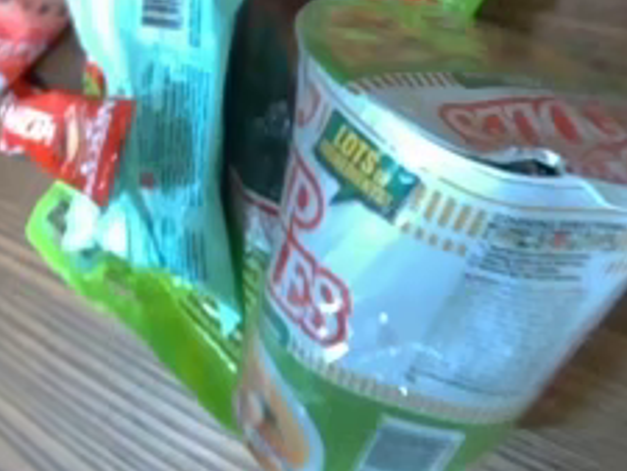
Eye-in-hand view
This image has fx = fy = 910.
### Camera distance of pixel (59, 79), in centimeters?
36.1 cm

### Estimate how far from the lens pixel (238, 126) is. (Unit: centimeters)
26.2 cm

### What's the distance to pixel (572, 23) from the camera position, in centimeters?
23.8 cm

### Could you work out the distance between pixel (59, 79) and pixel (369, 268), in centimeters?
22.5 cm

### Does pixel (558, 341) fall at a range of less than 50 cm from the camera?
yes

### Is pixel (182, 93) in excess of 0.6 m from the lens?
no

